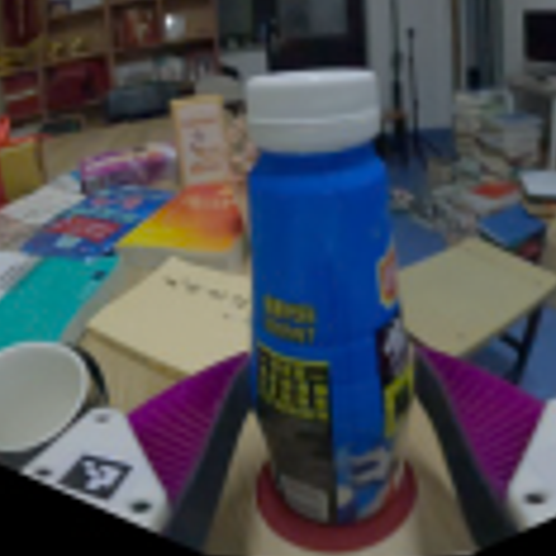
Query: How much distance separates the camera from the spot at pixel column 73, row 330? A rough figure will do.
Result: Approx. 37 cm
Query: How much distance separates the camera from the spot at pixel column 510, row 102? A rough figure will do.
Result: Approx. 198 cm
Query: How much distance separates the camera from the spot at pixel column 11, row 159? A rough figure will do.
Result: Approx. 70 cm
